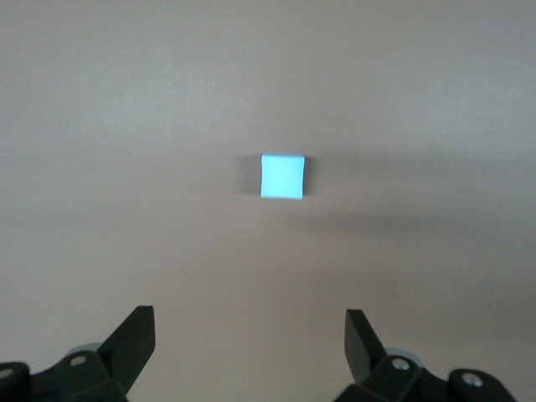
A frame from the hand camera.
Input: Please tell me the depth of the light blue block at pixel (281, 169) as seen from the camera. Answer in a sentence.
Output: The distance from the camera to the light blue block at pixel (281, 169) is 46.4 cm.
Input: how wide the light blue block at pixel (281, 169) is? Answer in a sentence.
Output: From the image, the width of the light blue block at pixel (281, 169) is estimated at 5.9 cm.
